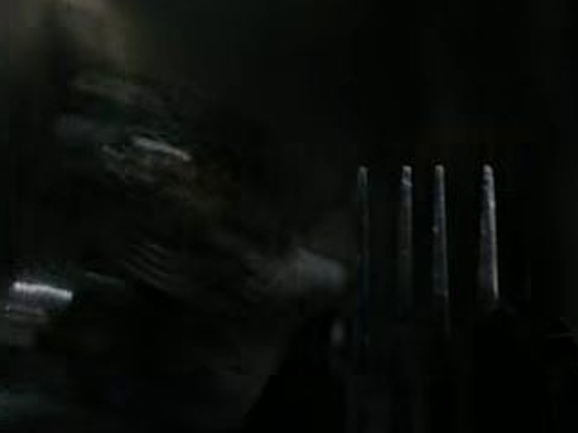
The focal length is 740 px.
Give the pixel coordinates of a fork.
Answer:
[424, 250]

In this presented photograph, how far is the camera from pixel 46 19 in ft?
1.71

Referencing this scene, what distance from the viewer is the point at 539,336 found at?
8.9 centimetres

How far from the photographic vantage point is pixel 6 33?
51.4 cm

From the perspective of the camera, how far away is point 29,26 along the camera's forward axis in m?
0.52
